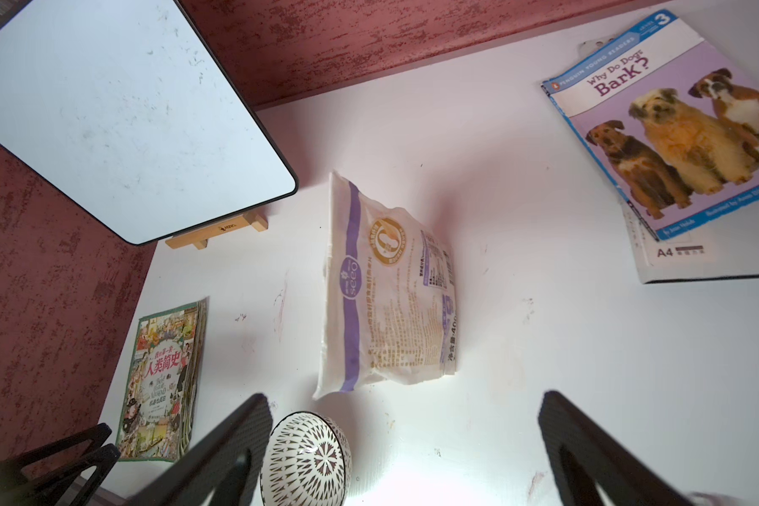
How far do I need to slide sideways to line up with the dog book @ 686,133?
A: left by 11.8 in
B: right by 11.8 in
B
Is moving up or moving down in the wrist cam view what aims the gripper at the dog book @ 686,133?
A: down
B: up
B
Estimate the left/right move needed to align the gripper with the white pouch. Give it in inches.
Left by 0.4 in.
